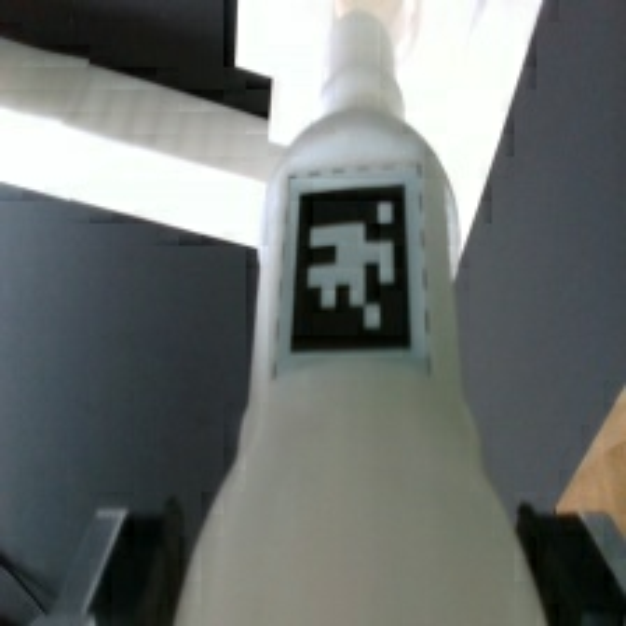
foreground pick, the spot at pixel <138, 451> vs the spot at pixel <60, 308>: the spot at pixel <60, 308>
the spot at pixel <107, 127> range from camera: 177 millimetres
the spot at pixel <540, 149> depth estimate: 219 millimetres
